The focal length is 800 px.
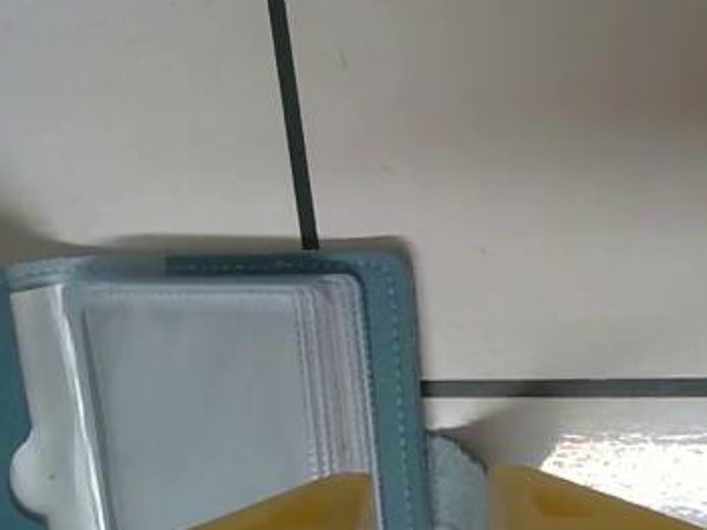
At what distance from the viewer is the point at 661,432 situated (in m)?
0.15

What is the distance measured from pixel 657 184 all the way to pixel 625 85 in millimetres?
19

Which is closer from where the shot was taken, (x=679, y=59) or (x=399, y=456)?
(x=679, y=59)

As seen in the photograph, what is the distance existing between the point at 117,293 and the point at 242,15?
6.7 cm

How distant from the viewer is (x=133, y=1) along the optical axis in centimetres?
17.5

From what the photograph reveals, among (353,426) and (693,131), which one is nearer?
(693,131)

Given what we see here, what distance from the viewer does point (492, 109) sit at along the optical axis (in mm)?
152

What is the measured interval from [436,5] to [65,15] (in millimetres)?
87

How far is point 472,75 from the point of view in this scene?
15.2 cm

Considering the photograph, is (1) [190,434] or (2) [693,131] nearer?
(2) [693,131]

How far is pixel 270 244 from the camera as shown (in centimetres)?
17.7

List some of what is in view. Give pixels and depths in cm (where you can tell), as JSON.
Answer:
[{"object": "small strap", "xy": [460, 484], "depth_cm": 17.3}, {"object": "clear sleeves", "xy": [202, 395]}]

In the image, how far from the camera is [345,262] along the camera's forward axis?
0.551 ft

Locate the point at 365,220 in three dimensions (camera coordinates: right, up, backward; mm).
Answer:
(3, 9, -167)

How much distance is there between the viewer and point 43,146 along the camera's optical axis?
0.632ft

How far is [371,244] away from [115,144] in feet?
0.21

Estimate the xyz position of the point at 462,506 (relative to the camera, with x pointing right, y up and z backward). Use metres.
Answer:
(0.024, -0.052, -0.174)

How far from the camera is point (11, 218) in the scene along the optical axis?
7.92 inches
